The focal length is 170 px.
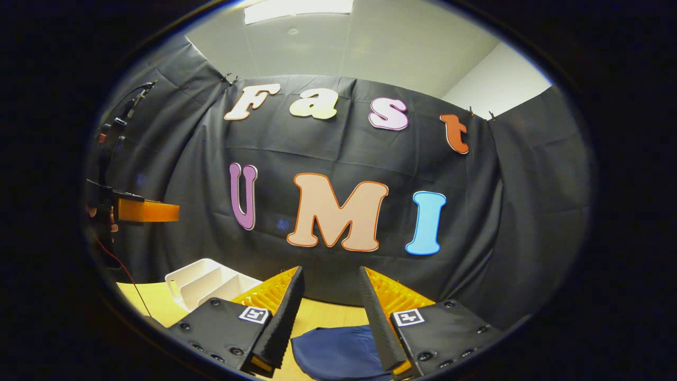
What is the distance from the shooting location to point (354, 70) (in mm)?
1360

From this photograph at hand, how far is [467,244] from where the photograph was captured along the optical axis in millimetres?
627

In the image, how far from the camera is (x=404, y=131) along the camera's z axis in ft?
2.245

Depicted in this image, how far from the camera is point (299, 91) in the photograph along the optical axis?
0.728 meters

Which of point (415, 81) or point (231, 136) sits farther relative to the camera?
point (415, 81)

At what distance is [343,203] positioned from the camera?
0.627m

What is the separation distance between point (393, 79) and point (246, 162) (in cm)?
191.1

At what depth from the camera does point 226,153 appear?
2.168ft

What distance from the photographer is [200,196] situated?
0.598m

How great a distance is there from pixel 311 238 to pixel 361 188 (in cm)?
29.2

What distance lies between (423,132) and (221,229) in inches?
42.32

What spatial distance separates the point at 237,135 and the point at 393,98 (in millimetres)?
823

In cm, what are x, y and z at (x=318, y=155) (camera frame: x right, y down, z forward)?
(-8.3, -17.6, 66.0)

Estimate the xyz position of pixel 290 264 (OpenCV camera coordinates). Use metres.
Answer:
(-0.202, 0.330, 0.627)

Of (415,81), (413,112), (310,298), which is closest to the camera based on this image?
(310,298)

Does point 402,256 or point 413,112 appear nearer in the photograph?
point 402,256

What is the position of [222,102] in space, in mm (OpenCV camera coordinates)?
(-697, -626, 679)

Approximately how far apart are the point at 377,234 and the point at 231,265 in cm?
68.2

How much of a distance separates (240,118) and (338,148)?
1.869 ft

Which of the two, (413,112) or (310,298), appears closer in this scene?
(310,298)

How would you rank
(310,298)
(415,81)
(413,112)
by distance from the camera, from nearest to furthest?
(310,298)
(413,112)
(415,81)

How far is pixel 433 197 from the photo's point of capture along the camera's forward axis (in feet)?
2.156

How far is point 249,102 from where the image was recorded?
0.710 metres
